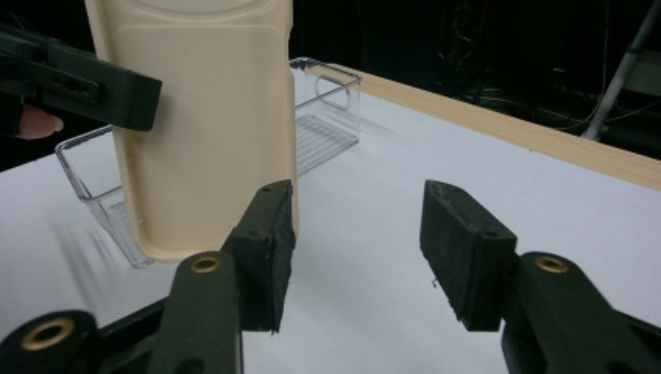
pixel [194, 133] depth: 0.5 feet.
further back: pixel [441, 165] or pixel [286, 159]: Pixel [441, 165].
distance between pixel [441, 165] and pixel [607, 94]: 4.7 feet.
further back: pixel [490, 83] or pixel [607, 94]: Pixel [490, 83].
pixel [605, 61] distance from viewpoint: 4.6 feet.
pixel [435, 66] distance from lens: 5.3 feet.
